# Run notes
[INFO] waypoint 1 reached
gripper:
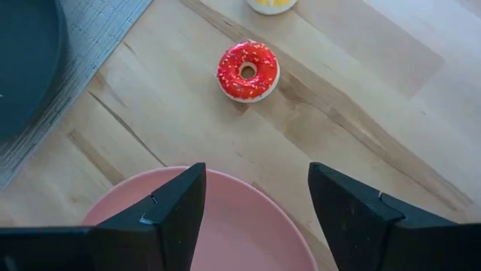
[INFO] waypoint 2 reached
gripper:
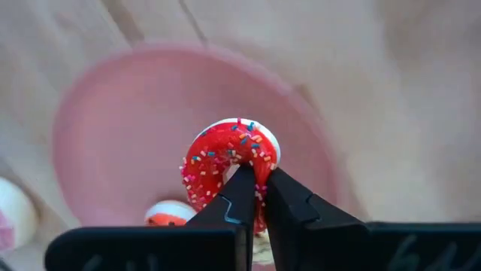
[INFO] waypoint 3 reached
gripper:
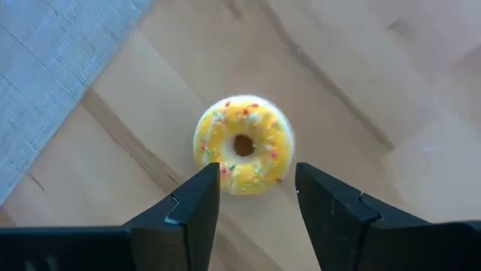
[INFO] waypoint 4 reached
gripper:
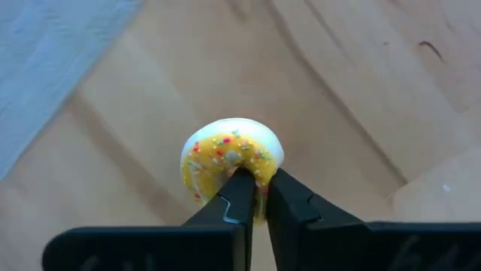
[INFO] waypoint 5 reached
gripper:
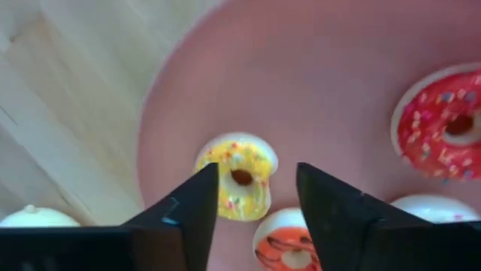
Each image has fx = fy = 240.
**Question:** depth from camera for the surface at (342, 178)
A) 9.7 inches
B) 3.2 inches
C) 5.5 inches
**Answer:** C)

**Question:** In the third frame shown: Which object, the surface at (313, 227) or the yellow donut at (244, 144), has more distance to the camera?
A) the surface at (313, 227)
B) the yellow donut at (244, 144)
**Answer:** B)

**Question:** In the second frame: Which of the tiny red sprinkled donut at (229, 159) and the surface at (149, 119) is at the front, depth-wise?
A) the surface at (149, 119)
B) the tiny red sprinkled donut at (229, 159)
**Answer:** B)

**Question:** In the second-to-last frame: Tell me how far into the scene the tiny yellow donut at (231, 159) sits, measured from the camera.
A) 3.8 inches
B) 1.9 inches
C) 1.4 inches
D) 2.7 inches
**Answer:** A)

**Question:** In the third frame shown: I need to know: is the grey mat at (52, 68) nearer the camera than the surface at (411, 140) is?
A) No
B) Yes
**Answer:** A)

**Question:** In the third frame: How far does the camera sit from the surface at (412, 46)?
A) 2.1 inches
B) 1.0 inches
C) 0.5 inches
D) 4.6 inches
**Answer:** D)

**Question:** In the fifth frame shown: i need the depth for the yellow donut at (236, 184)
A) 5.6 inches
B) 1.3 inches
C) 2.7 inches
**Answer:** A)

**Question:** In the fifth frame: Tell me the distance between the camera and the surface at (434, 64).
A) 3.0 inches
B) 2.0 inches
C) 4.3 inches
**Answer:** C)

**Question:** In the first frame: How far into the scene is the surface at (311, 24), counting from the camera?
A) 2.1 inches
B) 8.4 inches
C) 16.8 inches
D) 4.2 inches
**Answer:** B)

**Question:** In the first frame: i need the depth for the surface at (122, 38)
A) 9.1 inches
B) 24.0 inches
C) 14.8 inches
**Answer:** A)

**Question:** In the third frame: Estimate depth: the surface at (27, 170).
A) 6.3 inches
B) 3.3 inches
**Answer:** A)

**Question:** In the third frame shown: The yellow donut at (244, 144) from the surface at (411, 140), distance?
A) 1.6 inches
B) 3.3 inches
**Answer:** B)

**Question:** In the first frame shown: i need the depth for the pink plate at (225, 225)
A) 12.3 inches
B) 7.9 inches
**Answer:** B)

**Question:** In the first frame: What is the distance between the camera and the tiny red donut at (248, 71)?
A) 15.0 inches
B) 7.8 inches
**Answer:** B)

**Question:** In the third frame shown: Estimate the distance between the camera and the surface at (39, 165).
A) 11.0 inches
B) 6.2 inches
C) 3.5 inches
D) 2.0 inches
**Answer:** B)

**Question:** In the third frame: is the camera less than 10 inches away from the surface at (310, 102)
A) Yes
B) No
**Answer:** A)

